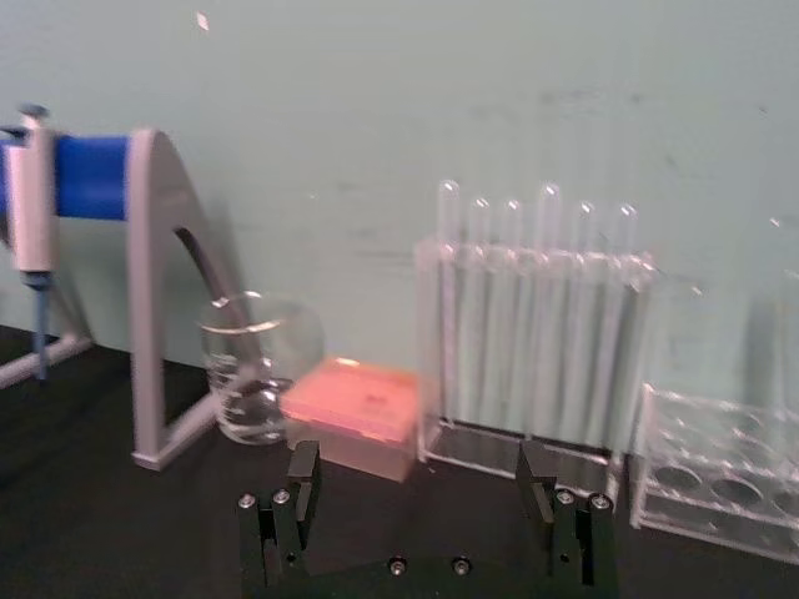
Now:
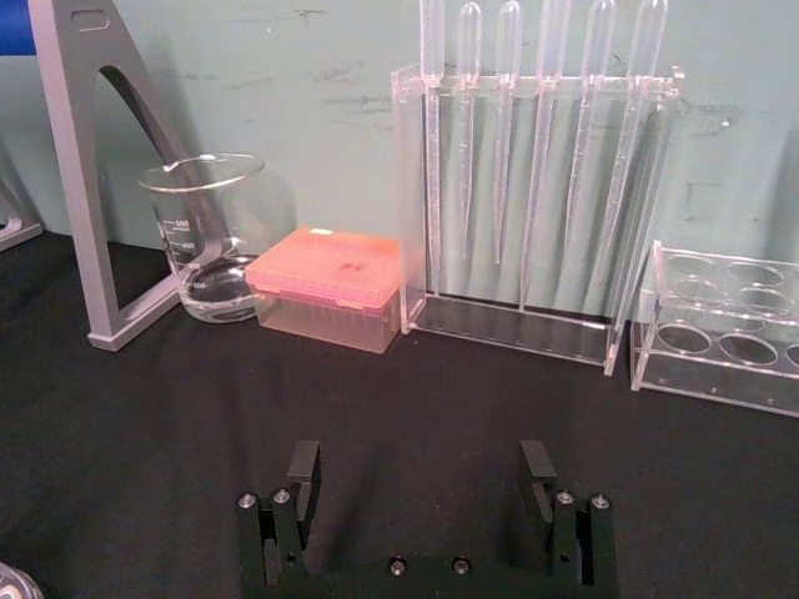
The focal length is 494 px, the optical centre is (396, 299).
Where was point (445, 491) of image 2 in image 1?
out of view
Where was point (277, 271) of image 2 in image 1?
[308, 401]
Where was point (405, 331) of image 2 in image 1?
[422, 459]
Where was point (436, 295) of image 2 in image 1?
[451, 423]
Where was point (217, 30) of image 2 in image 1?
[269, 194]
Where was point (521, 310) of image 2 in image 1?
[528, 440]
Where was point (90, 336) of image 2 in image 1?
[135, 455]
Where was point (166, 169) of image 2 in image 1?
[215, 305]
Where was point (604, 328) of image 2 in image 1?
[605, 463]
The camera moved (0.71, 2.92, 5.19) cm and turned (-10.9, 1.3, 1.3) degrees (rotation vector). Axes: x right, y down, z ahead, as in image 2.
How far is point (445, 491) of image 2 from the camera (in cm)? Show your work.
Same point in image 1: out of view, so can't triangulate
Estimated depth: about 26.1 cm
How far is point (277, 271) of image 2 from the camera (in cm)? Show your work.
Same point in image 1: (308, 401)
Lens distortion: small
Without the rotation = (308, 401) rotated by (10.9, -1.3, -1.3) degrees = (300, 308)
Shift in y = 308 - 271 = 37 px
Pixels from centre = 308 - 299 = 9 px
Depth = (focal length * move down - pixels from centre * move ahead) / shift = (494 * 2.92 - 9 * 5.19) / 37 = (1442.48 - 46.71) / 37 = 1395.77 / 37 = 37.7 cm
